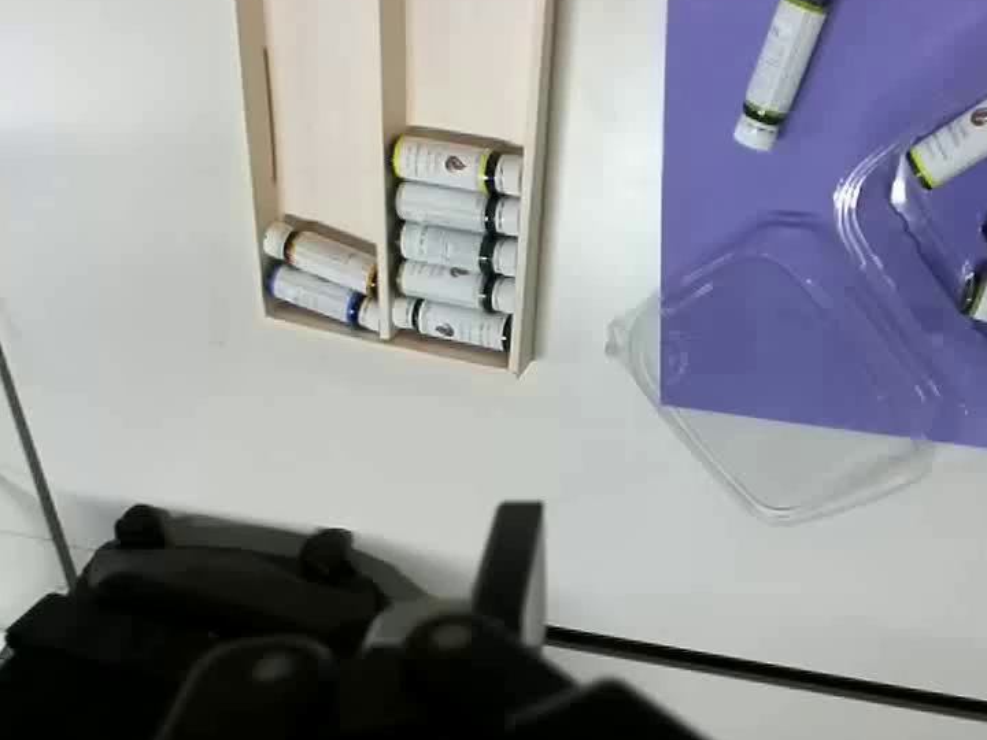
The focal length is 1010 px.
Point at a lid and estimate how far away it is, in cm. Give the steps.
Pixel: (790, 374)
Opposite edges: (702, 265), (859, 503)
Apparent span = √((859 − 702)² + (503 − 265)²) = 285 px
True span ≈ 18.2 cm
Distance from the camera = focal length × true span ÷ apparent span = 1010 × 18.2 ÷ 285 = 64.5 cm
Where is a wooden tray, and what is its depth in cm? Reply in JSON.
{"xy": [454, 37], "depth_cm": 55.6}
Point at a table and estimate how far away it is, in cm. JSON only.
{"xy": [161, 407], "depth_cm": 73.9}
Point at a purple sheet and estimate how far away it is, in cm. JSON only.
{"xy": [714, 225], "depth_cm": 57.2}
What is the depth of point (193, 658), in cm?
70.5
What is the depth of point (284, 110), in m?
0.60
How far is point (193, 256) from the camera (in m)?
0.67
